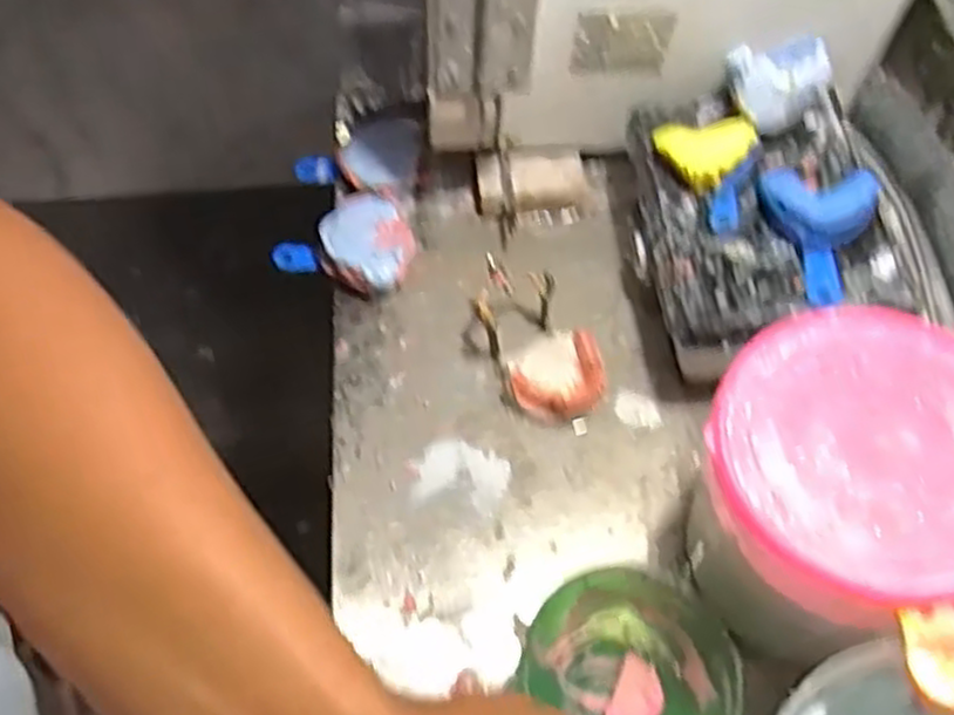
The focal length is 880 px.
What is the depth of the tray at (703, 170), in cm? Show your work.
Opposite edges: (718, 120), (717, 235)
True size ≈ 8.1 cm
Size in the image = √((718 - 717)² + (235 - 120)²) = 115 px
Depth = focal length × true size / size in the image = 880 × 8.1 / 115 = 62.0 cm
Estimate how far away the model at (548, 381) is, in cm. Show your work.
Opposite edges: (507, 376), (606, 376)
True size ≈ 7.2 cm
Size in the image = 606 - 507 = 99 px
Depth = focal length × true size / size in the image = 880 × 7.2 / 99 = 64.0 cm
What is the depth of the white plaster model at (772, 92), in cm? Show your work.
Opposite edges: (726, 80), (832, 80)
True size ≈ 7.6 cm
Size in the image = 832 - 726 = 106 px
Depth = focal length × true size / size in the image = 880 × 7.6 / 106 = 63.1 cm
